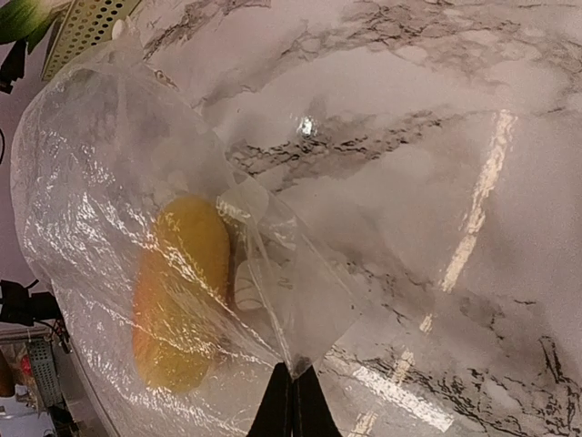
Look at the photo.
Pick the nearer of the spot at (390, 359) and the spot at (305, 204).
the spot at (390, 359)
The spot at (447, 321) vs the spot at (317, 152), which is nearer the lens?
the spot at (447, 321)
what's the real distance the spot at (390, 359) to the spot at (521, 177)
8.7 centimetres
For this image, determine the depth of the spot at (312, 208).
14.3 centimetres
